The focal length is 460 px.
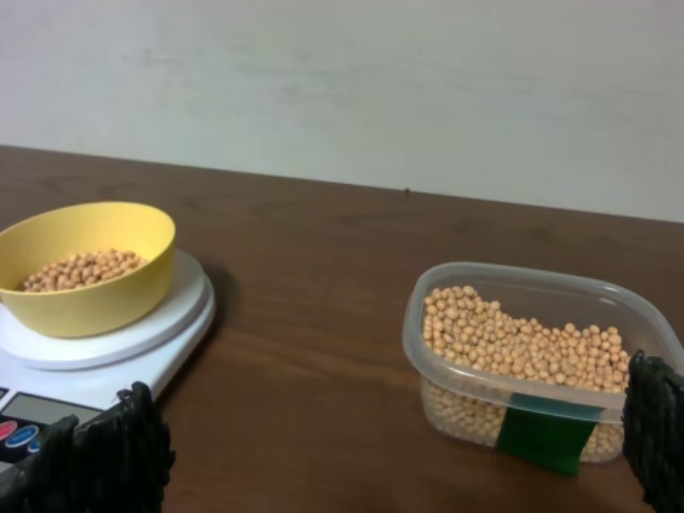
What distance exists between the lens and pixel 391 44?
52.7 cm

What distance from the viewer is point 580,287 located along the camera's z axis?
305 mm

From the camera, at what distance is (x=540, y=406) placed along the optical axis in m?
0.224

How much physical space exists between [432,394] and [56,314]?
0.229m

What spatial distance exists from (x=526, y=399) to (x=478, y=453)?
0.235 ft

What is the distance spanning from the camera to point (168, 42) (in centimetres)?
59.2

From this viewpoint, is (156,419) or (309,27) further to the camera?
(309,27)

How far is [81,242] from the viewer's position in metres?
0.369

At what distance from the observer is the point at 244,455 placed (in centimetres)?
28.0

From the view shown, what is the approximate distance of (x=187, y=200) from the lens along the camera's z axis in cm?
58.1

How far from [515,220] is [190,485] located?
44.4 cm

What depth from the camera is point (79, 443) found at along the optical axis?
75 millimetres

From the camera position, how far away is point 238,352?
35.4cm

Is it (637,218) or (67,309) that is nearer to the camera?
(67,309)

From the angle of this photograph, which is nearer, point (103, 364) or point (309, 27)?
point (103, 364)

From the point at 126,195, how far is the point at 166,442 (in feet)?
1.816

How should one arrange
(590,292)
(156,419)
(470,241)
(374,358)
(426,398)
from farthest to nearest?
(470,241), (374,358), (590,292), (426,398), (156,419)

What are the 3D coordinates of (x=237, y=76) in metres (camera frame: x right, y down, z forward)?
(-0.130, -0.227, 0.591)

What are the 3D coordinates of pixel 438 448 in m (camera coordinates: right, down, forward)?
(0.060, 0.119, 0.282)

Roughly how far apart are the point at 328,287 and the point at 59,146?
527 mm

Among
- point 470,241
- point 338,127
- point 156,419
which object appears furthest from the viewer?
point 338,127

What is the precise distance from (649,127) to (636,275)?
0.596ft

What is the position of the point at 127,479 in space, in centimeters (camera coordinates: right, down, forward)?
(-3.7, 3.9, 8.4)
